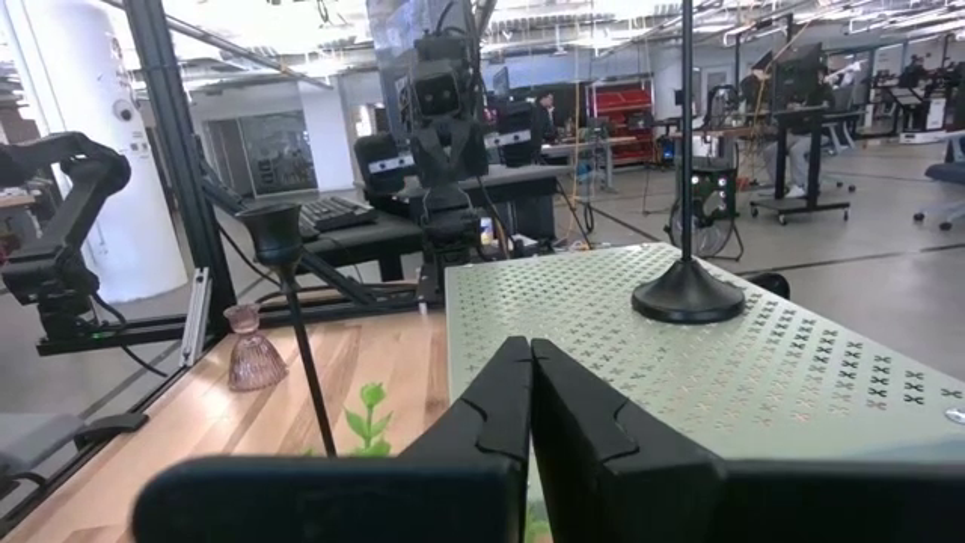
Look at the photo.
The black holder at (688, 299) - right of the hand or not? Yes.
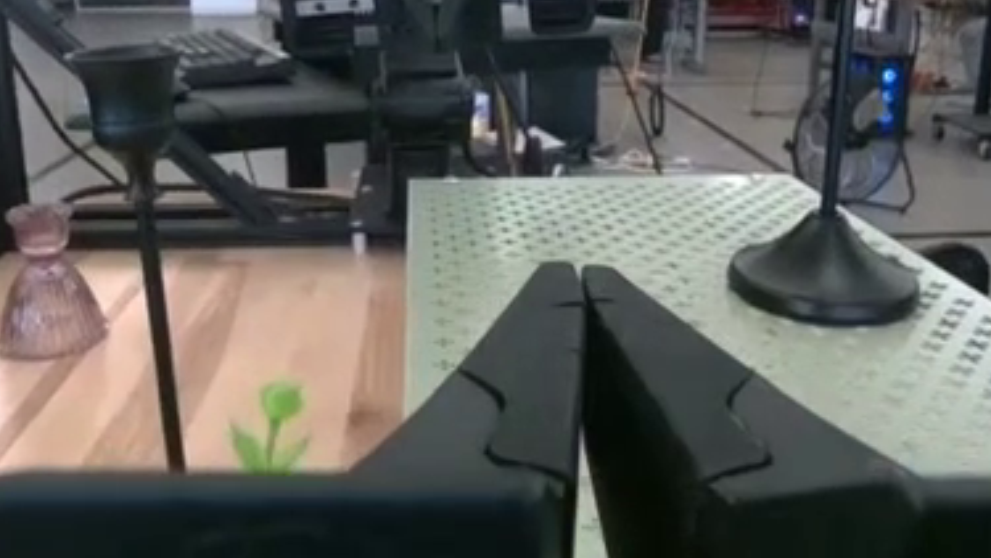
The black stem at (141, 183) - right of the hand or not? No.
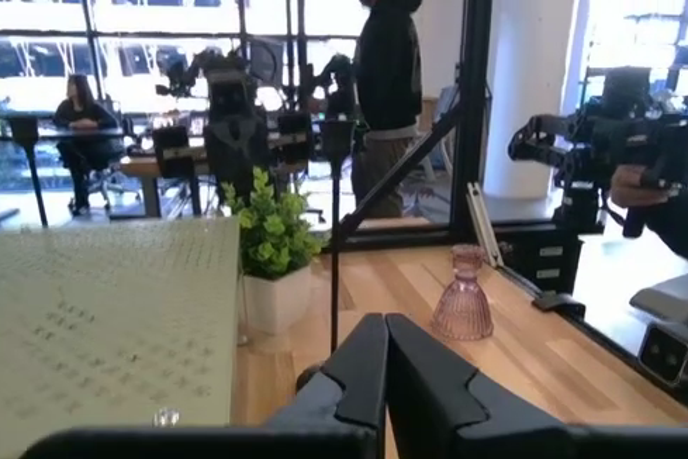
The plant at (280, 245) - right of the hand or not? No.
